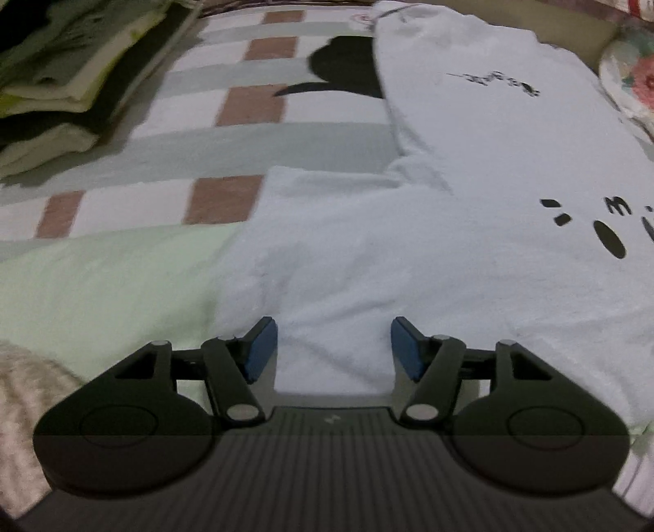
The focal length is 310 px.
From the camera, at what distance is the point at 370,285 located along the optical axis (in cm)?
17.8

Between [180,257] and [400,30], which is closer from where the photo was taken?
[180,257]

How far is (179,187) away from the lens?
0.217m

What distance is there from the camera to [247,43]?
336 millimetres

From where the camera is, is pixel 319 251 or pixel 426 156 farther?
pixel 426 156

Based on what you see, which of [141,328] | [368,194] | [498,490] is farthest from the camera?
[368,194]

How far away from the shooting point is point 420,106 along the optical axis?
0.872 ft

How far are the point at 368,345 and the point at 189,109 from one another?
27.9cm

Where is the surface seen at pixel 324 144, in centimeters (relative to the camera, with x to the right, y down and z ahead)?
(-0.4, -8.9, 23.7)

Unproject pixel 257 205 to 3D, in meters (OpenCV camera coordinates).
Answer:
(-0.050, -0.034, 0.208)

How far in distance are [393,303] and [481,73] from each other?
1.124 ft

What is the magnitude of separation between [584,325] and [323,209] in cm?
21.1

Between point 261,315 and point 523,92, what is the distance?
413mm

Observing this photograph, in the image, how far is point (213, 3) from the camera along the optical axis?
0.401 meters

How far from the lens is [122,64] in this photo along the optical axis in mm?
221

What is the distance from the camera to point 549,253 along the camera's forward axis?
194mm

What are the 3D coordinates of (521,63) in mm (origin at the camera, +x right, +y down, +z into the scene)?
(318, -316, 355)

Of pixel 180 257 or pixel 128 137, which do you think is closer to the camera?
pixel 180 257

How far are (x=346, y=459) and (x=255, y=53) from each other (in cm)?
41.3

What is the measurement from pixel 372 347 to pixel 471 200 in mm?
137

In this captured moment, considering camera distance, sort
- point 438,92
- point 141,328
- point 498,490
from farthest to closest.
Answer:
point 438,92
point 141,328
point 498,490

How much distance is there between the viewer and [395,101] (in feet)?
0.879

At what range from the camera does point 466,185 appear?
22.2cm
